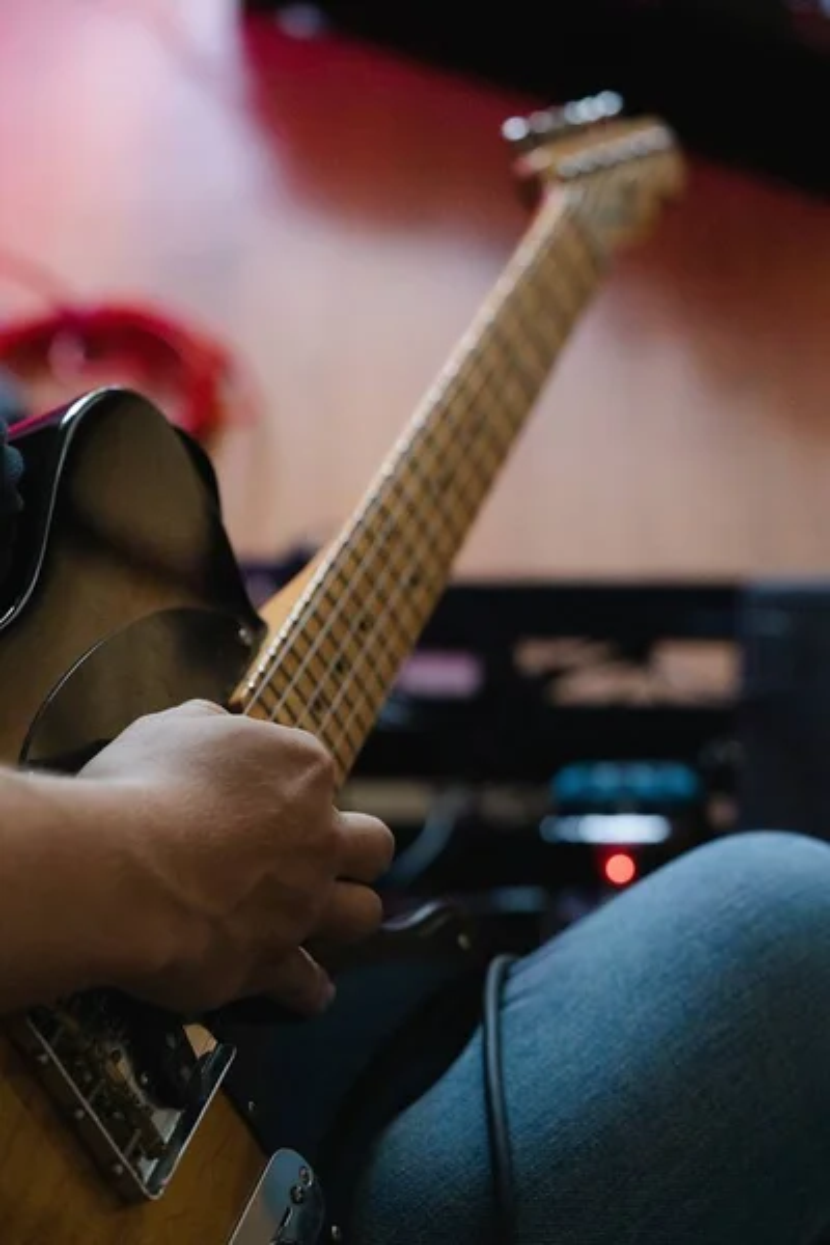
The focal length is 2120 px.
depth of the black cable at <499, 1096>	121.8 centimetres.
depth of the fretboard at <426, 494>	143.3 centimetres.
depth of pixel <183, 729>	110.0 centimetres.
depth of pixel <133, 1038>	108.9 centimetres.
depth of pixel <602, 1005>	126.0 centimetres.
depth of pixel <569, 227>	173.7 centimetres.
